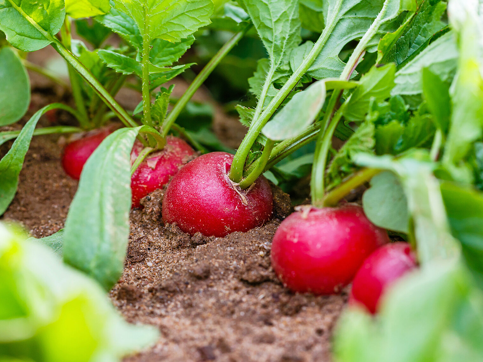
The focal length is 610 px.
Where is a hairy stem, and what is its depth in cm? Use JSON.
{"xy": [200, 80], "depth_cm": 23.5}
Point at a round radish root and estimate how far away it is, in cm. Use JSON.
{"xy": [323, 247], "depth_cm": 16.7}
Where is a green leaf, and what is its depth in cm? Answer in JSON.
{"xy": [103, 209], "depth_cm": 16.6}
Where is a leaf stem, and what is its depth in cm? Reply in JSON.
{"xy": [75, 76], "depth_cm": 25.6}
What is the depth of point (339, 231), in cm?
16.8
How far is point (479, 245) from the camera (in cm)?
15.1
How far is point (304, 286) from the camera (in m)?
0.171
